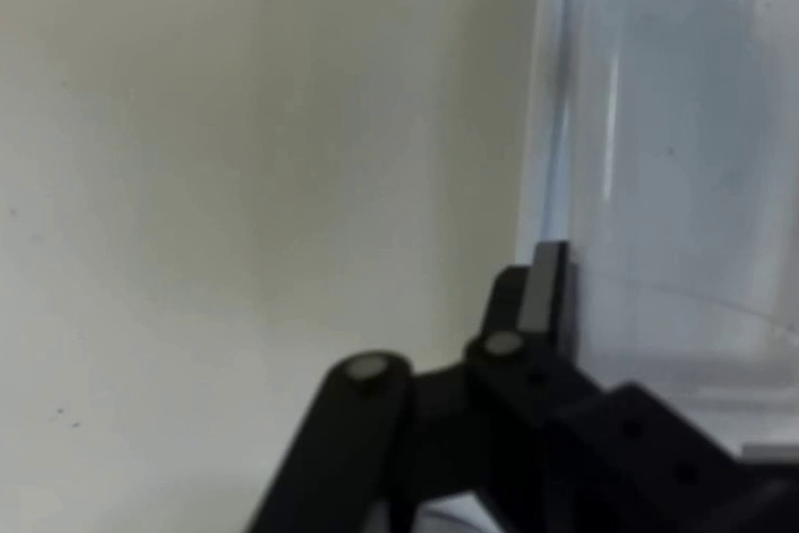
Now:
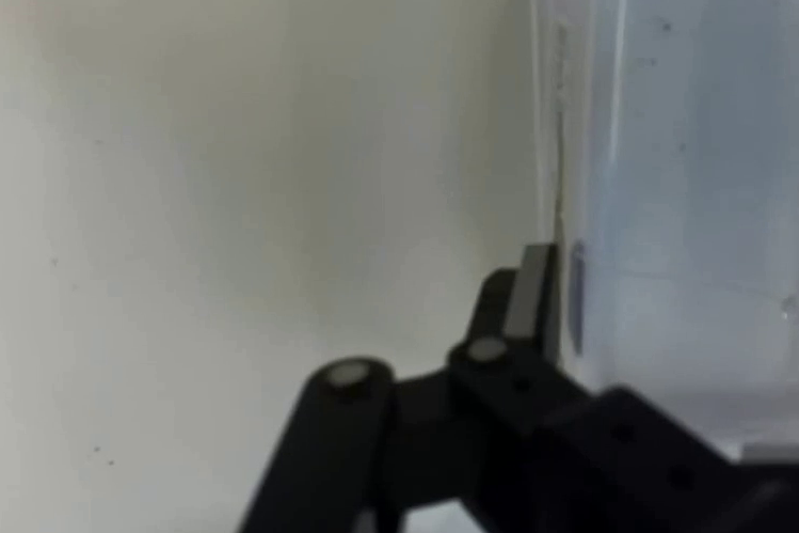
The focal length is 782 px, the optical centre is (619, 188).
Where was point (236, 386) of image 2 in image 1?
[214, 349]
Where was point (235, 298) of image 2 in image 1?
[213, 258]
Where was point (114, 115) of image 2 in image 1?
[82, 63]
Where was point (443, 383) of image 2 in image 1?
on the gripper
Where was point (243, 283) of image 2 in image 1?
[223, 243]
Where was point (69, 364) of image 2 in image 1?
[32, 328]
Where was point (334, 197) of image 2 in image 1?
[322, 154]
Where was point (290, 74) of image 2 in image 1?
[276, 23]
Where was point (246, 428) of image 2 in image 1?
[225, 393]
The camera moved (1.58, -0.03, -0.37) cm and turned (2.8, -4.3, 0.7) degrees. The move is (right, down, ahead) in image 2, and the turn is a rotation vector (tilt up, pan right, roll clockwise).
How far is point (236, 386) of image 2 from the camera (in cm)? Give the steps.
In image 1: (214, 349)
Lens distortion: small
Corrected for the turn = (214, 349) rotated by (-2.8, 4.3, -0.7) degrees = (284, 387)
Disparity in x = 284 − 236 = 48 px
Pixels from centre = 284 − 619 = -335 px
Depth = (focal length × move right − pixels from centre × move ahead) ÷ disparity = (782 × 1.58 − (-335) × (-0.37)) ÷ 48 = (1235.56 − 123.95) ÷ 48 = 1111.61 ÷ 48 = 23.2 cm
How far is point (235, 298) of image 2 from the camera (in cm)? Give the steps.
In image 1: (213, 258)
Lens distortion: small
Corrected for the turn = (213, 258) rotated by (-2.8, 4.3, -0.7) degrees = (284, 298)
Disparity in x = 284 − 235 = 49 px
Pixels from centre = 284 − 619 = -335 px
Depth = (focal length × move right − pixels from centre × move ahead) ÷ disparity = (782 × 1.58 − (-335) × (-0.37)) ÷ 49 = (1235.56 − 123.95) ÷ 49 = 1111.61 ÷ 49 = 22.7 cm
